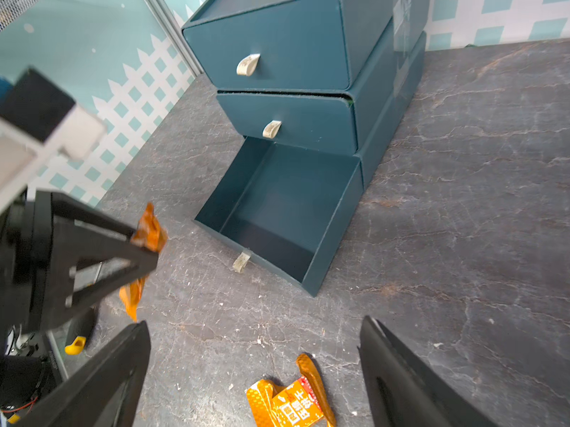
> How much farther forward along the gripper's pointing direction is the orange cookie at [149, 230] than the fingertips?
0.116 m
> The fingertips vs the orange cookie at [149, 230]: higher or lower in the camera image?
lower
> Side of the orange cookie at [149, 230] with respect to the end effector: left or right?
left
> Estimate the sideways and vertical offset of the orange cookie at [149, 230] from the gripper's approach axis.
left 0.090 m / down 0.023 m
